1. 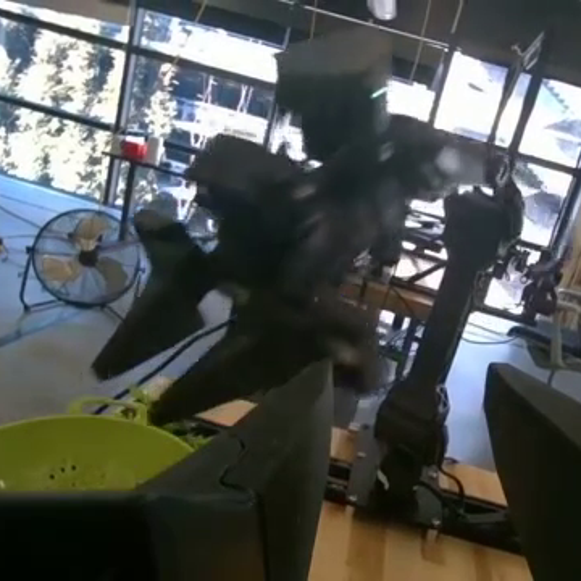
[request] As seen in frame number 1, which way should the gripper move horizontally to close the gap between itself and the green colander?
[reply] left
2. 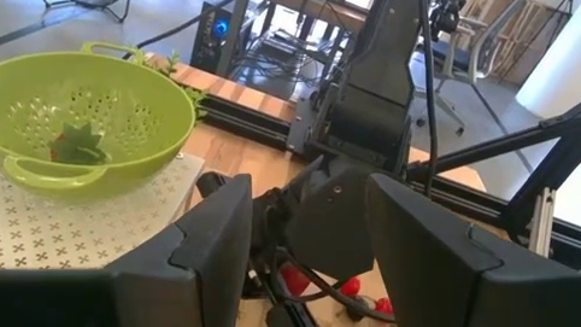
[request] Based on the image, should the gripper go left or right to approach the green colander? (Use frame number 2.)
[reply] left
